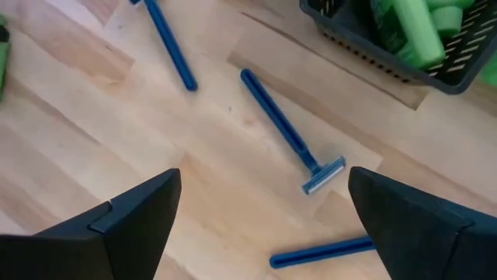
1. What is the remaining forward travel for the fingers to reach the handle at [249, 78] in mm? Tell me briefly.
Estimated 124 mm.
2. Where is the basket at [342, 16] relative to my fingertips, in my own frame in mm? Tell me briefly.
Shift 68 mm to the right, 77 mm up and 133 mm forward.
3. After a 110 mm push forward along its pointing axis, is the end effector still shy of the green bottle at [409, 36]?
No
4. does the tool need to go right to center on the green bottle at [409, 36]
Yes
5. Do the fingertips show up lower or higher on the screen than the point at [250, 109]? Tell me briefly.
The fingertips are lower in the photo.
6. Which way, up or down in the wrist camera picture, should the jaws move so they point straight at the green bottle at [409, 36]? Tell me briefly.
Up from the camera's view.
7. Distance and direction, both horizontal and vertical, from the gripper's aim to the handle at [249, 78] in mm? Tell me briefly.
9 mm to the left and 29 mm up.
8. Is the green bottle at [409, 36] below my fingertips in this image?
No.
